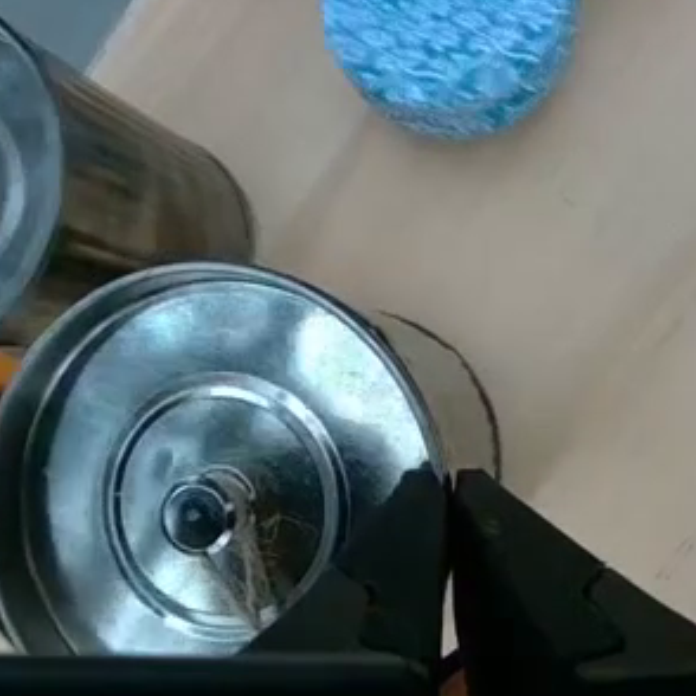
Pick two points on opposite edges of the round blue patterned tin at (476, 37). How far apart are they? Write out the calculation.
Physical span ≈ 5.8 cm
Edge pixels: (327, 37), (571, 37)
Span in the image = 571 - 327 = 244 px
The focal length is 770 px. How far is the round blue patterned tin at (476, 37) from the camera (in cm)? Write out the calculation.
Distance from the camera = focal length × physical span / span in the image = 770 × 5.8 / 244 = 18.3 cm
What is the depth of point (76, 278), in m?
0.16
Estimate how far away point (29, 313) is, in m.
0.16
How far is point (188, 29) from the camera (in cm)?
24.3
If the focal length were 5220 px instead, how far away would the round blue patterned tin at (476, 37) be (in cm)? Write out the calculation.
Distance from the camera = focal length × physical span / span in the image = 5220 × 5.8 / 244 = 124.1 cm
